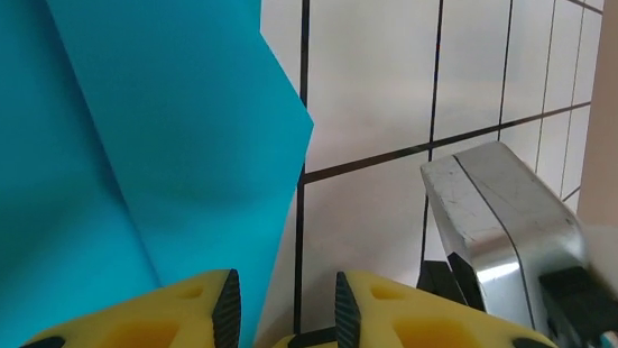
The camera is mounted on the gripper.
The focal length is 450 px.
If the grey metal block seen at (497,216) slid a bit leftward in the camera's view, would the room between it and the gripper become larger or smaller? smaller
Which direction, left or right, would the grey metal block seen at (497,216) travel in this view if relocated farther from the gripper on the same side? right
